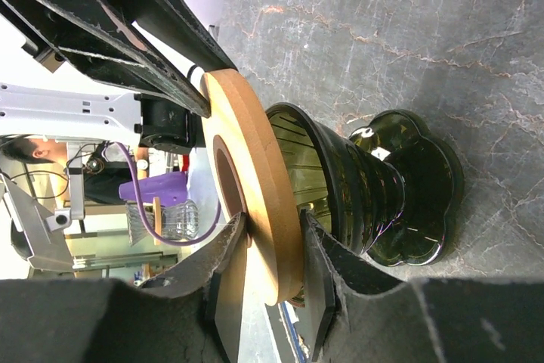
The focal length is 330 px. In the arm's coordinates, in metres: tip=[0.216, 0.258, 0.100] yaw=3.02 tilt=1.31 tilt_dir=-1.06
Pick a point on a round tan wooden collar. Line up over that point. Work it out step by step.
Round tan wooden collar: at (246, 159)
Going straight down, the gripper lands at: (378, 214)
Offset right in the picture ~ 0.017 m (as if seen from straight overhead; perspective puts the point's pixel left of the landing spot)
Offset up in the picture ~ 0.025 m
Picture right, in the arm's axes = (cos(yaw), sin(yaw)) = (cos(3.02), sin(3.02)) = (-0.993, 0.121)
Picture up, in the arm's axes = (-sin(yaw), cos(yaw)) = (-0.121, -0.993)
Move = offset right * picture right + offset up * picture up = 0.017 * (-0.993, 0.121) + 0.025 * (-0.121, -0.993) = (-0.020, -0.023) m
New position = tip + move = (0.216, 0.258) + (-0.020, -0.023) = (0.196, 0.235) m
Length of the move = sqrt((-0.020)**2 + (-0.023)**2) = 0.030 m
Lined up before the move (within 0.02 m)? 0.030 >= 0.02, so no
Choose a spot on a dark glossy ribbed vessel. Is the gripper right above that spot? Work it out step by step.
Dark glossy ribbed vessel: at (378, 181)
Going straight down, the gripper lands at: (378, 214)
Offset right in the picture ~ -0.001 m
Offset up in the picture ~ 0.018 m
Picture right, in the arm's axes = (cos(yaw), sin(yaw)) = (cos(3.02), sin(3.02)) = (-0.993, 0.121)
Picture up, in the arm's axes = (-sin(yaw), cos(yaw)) = (-0.121, -0.993)
Move = offset right * picture right + offset up * picture up = -0.001 * (-0.993, 0.121) + 0.018 * (-0.121, -0.993) = (-0.001, -0.018) m
New position = tip + move = (0.216, 0.258) + (-0.001, -0.018) = (0.215, 0.240) m
Length of the move = sqrt((-0.001)**2 + (-0.018)**2) = 0.018 m
Lined up (within 0.02 m)? 0.018 < 0.02, so yes
